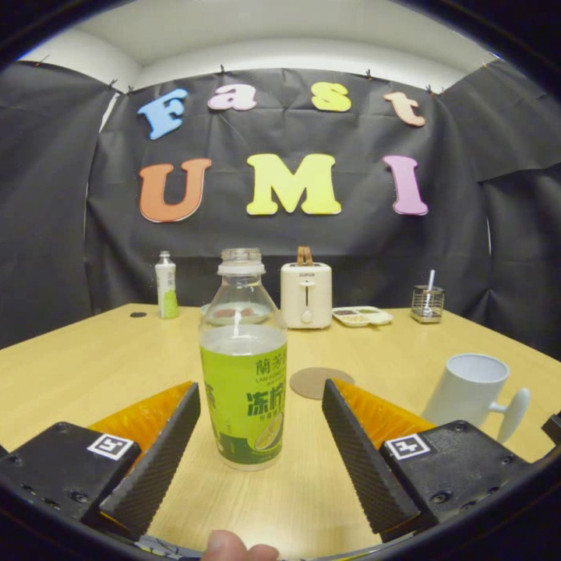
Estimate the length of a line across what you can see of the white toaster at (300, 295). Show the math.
Actual size ≈ 11.6 cm
Endpoints: (280, 296), (331, 295)
Size in pixels = √((331 − 280)² + (296 − 295)²) = 51 px
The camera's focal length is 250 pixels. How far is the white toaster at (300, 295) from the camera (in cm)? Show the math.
Distance from the camera = focal length × actual size / size in pixels = 250 × 11.6 / 51 = 56.9 cm
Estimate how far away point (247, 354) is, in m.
0.133
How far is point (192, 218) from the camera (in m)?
0.857
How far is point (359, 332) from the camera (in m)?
0.525
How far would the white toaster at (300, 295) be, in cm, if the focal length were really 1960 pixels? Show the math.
Distance from the camera = focal length × actual size / size in pixels = 1960 × 11.6 / 51 = 445.8 cm
